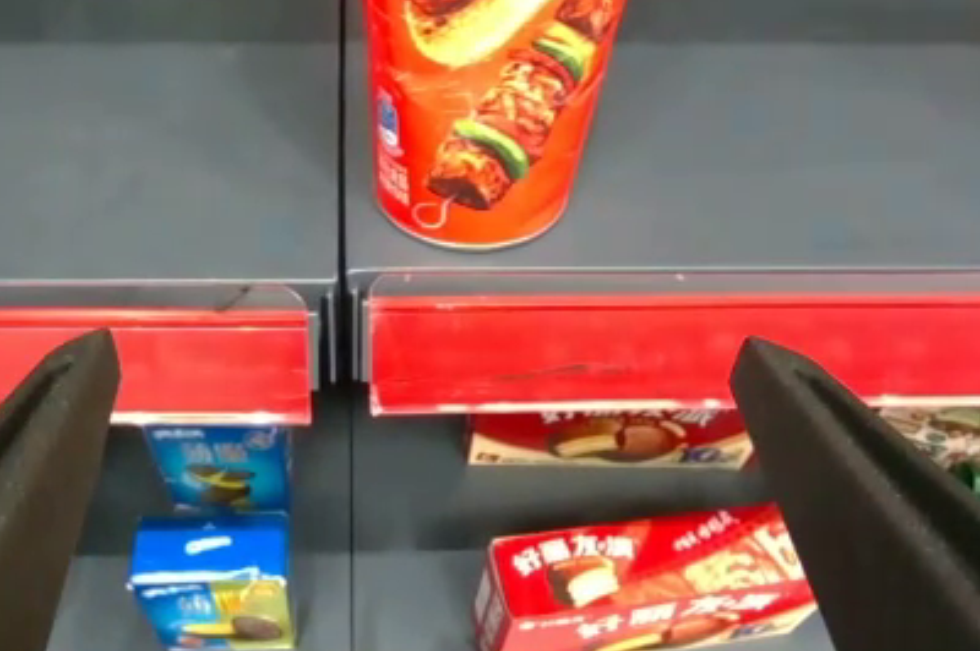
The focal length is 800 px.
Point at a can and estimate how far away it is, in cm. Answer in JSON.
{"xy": [493, 15], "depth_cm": 19.9}
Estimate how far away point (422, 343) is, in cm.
25.1
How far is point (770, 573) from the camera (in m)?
0.492
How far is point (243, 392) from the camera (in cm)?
25.9
